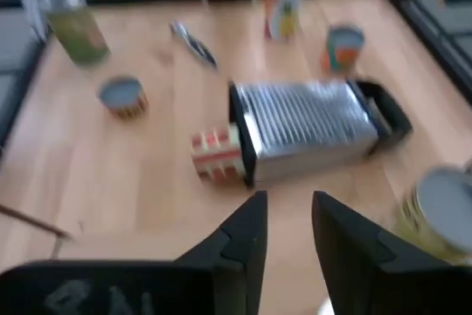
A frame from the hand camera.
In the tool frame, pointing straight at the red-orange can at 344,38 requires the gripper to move up.
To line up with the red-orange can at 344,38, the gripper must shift right.
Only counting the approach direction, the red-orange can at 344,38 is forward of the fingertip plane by 41cm.
